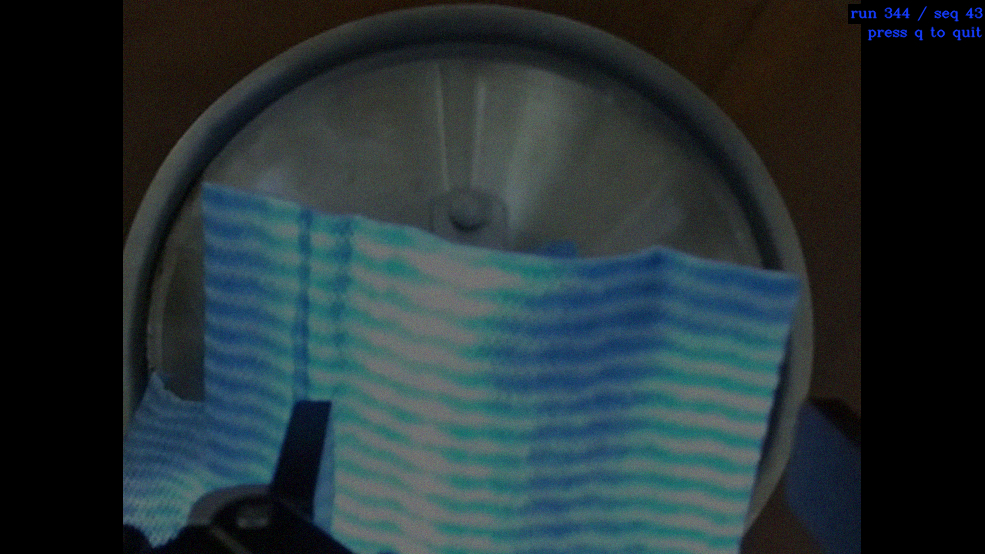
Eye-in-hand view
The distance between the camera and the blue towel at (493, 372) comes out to 6.9in.
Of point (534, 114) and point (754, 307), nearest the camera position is point (754, 307).
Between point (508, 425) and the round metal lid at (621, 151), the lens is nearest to point (508, 425).
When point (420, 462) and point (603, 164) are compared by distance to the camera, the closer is point (420, 462).
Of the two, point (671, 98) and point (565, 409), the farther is point (671, 98).
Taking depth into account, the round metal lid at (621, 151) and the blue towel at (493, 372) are 3.3in apart.
